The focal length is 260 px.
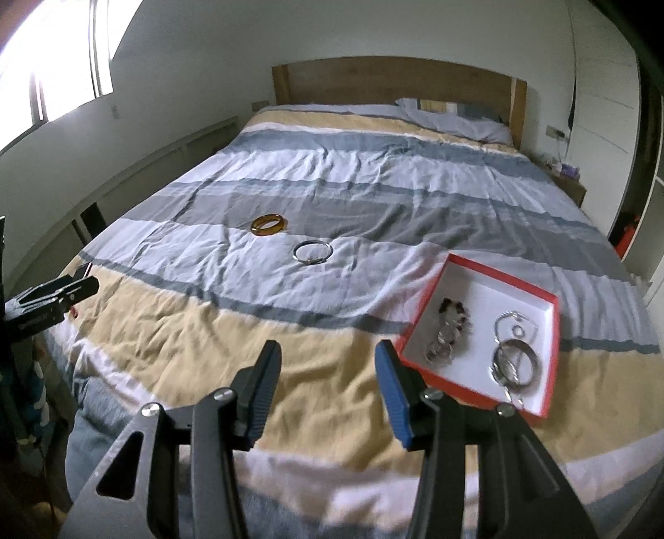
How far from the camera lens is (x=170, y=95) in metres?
1.111

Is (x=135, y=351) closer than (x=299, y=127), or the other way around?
(x=135, y=351)

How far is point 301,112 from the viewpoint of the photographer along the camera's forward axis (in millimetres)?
1318

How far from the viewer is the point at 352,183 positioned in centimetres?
65.9

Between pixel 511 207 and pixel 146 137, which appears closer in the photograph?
pixel 511 207

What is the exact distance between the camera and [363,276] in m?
0.401

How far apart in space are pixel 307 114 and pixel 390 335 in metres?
1.465

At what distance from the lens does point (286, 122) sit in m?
1.272

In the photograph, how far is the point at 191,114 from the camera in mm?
1355

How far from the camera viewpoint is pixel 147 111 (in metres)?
1.008

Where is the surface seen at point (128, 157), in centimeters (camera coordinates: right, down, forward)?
(-117.4, -71.3, 101.9)

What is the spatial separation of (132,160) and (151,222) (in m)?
0.953

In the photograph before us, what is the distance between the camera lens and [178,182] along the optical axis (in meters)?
0.835

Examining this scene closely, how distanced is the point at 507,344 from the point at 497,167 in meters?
0.866

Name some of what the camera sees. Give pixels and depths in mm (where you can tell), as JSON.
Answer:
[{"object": "beaded bracelet", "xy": [448, 329]}, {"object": "amber bangle", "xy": [269, 224]}, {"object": "red-rimmed white tray", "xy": [477, 334], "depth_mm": 304}, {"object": "thin chain", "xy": [515, 325]}, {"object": "nightstand", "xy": [566, 182]}, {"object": "wooden headboard", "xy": [394, 81], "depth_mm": 1290}]

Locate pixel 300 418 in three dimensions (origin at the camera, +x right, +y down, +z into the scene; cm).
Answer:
(-3.0, 15.2, 24.7)

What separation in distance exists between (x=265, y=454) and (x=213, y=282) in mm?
307

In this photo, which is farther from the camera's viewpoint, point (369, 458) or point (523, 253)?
point (523, 253)
